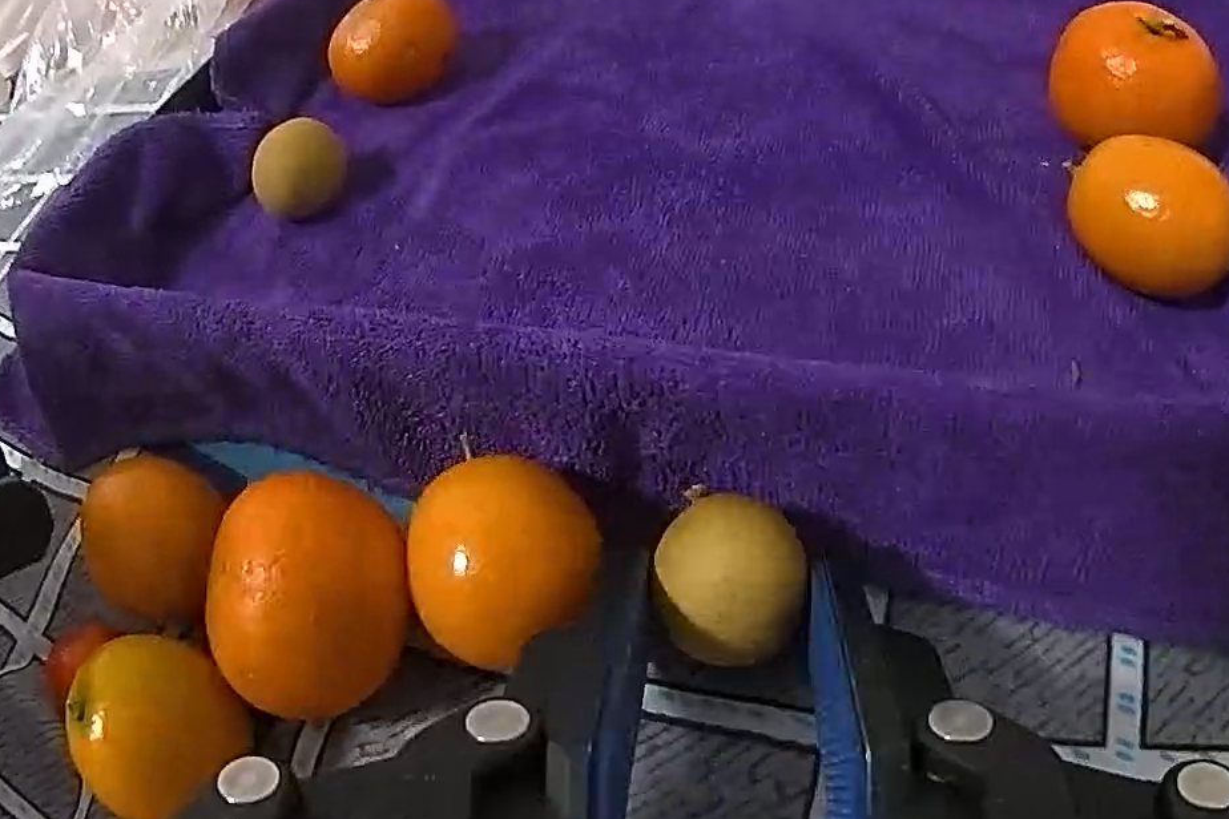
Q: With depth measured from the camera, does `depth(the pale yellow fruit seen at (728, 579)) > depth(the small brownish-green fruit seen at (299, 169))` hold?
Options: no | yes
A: no
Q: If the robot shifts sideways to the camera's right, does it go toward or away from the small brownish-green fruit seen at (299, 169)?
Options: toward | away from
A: away from
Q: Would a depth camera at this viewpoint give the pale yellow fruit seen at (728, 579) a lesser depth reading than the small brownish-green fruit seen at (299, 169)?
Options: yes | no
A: yes
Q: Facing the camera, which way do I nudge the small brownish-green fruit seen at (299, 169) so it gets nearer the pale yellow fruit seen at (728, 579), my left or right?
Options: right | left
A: left
